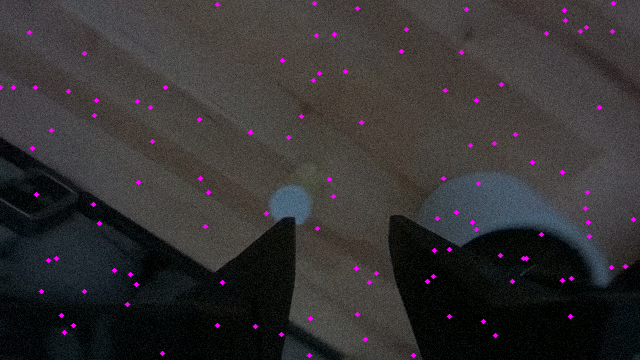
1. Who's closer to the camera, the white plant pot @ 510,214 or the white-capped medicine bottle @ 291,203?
The white plant pot is closer.
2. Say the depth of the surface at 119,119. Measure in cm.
That's 27 cm.
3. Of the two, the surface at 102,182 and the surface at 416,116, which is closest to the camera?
That's the surface at 416,116.
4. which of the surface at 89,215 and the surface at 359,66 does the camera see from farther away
The surface at 89,215 is the farther one.
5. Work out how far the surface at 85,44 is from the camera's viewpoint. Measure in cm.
Approximately 26 cm.
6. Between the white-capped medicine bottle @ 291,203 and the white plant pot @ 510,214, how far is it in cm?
12 cm
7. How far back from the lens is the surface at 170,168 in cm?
It's about 28 cm away.
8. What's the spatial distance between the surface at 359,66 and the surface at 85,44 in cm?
Around 22 cm.
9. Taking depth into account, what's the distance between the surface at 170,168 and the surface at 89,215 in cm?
Roughly 10 cm in a straight line.
